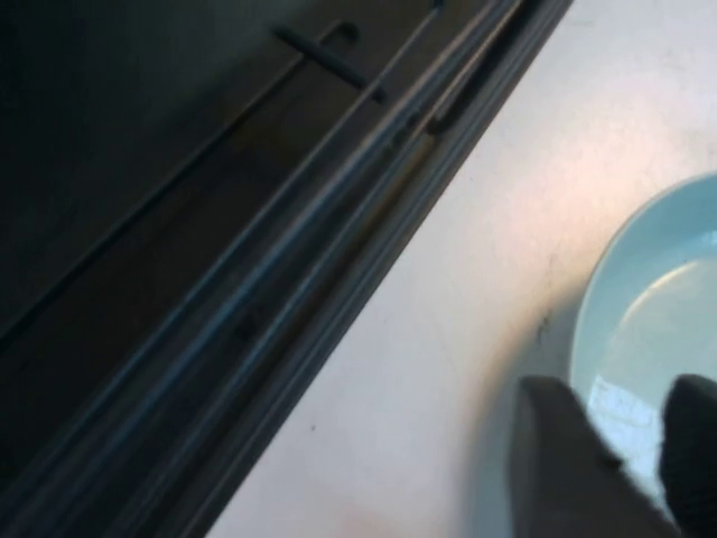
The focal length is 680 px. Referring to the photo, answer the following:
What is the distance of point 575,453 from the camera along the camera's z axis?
87 mm

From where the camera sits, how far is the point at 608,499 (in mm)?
77

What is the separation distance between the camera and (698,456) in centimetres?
10.0

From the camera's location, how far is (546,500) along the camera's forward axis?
7.6 cm

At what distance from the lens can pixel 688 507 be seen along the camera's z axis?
103 millimetres

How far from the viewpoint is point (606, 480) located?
0.081 m

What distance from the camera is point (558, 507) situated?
0.075 metres

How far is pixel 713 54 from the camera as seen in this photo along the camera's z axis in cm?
23.9
